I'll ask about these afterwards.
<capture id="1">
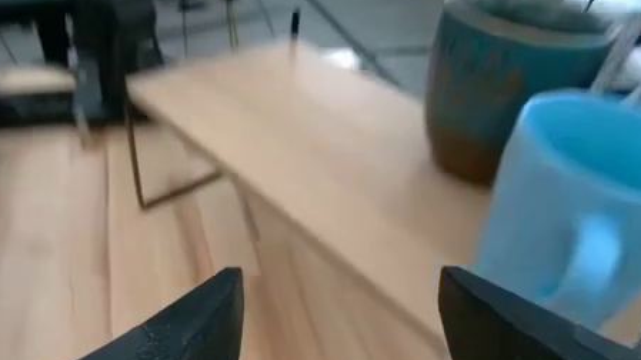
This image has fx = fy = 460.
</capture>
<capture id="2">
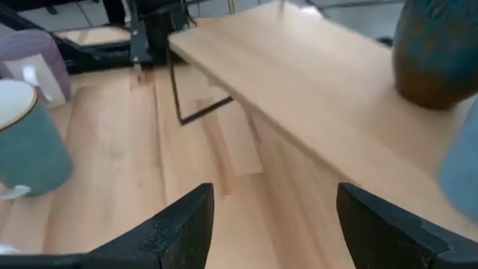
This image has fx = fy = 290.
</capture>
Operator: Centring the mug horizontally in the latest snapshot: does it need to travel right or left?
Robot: right
